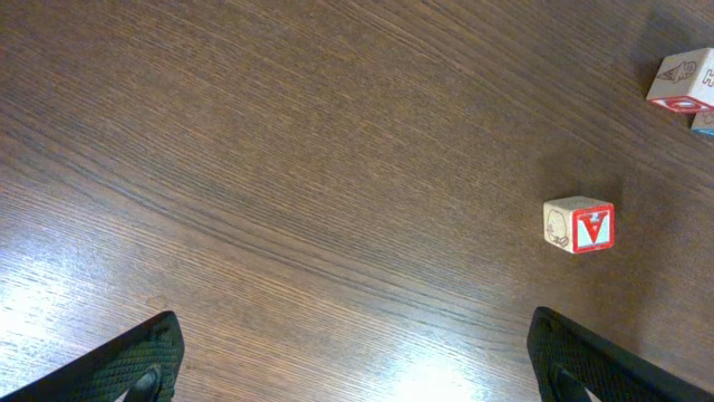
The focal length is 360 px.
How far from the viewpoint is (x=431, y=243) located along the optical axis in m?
0.257

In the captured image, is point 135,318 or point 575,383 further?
point 135,318

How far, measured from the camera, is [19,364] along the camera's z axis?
0.241 metres

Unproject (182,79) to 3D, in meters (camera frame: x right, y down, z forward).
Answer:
(-0.108, -0.075, 0.220)

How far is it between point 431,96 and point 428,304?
147 millimetres

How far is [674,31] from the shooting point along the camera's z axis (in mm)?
248

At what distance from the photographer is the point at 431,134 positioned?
24.3cm

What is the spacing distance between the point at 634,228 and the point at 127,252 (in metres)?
0.364

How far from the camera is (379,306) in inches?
10.32

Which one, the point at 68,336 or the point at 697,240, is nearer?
the point at 68,336

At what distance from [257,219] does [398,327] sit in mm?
129

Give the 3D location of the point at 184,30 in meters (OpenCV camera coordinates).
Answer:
(-0.104, -0.103, 0.216)

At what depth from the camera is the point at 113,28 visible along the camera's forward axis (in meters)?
0.211

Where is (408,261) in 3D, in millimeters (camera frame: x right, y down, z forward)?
(36, 42, 258)

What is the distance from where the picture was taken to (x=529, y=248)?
0.875 ft

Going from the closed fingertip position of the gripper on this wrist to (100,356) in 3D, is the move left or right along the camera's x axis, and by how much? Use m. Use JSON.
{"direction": "left", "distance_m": 0.049}

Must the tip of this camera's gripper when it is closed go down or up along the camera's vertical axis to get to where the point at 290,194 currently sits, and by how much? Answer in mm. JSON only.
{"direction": "up", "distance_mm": 39}

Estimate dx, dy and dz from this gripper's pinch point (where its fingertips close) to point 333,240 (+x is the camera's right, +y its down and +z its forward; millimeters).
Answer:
(-16, -7, 154)

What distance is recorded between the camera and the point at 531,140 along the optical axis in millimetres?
251

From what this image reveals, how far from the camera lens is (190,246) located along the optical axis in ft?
0.785

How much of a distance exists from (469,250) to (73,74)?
27.8cm

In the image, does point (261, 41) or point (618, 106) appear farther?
point (618, 106)

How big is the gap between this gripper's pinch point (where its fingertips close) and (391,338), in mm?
187

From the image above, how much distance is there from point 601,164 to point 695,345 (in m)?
0.185

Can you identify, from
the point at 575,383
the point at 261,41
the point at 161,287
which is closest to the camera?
the point at 575,383

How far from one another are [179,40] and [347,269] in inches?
7.08

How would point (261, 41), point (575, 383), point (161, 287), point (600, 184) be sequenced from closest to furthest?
point (575, 383) → point (261, 41) → point (161, 287) → point (600, 184)
